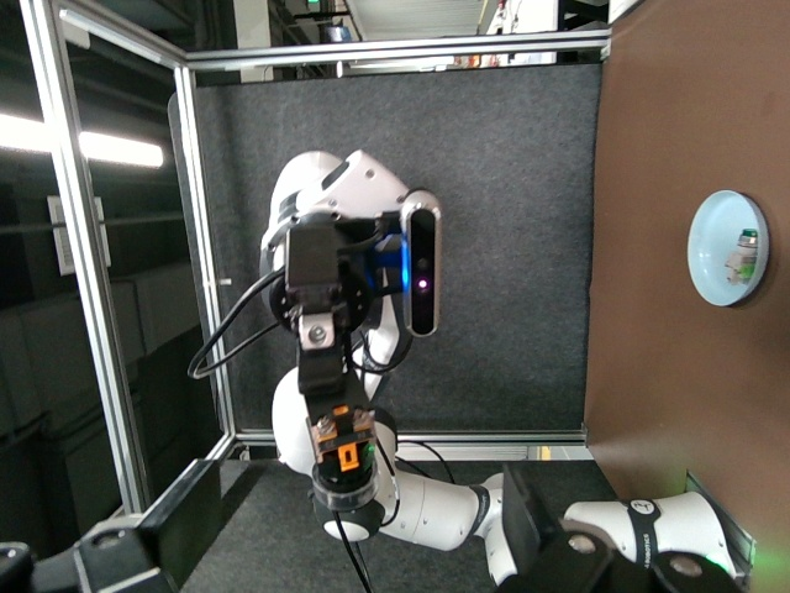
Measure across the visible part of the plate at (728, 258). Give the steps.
Physical size ~ 18.1 cm
Opposite edges: (728, 190), (728, 304)
Size in the image = 304 - 190 = 114 px
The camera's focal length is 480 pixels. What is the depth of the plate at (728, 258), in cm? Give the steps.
Distance = focal length * physical size / size in the image = 480 * 18.1 / 114 = 76.2 cm
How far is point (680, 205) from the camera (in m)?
0.932
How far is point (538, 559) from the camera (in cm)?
10.3
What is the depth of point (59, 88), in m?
0.837
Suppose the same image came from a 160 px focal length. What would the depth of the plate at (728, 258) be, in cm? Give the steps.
Distance = focal length * physical size / size in the image = 160 * 18.1 / 114 = 25.4 cm
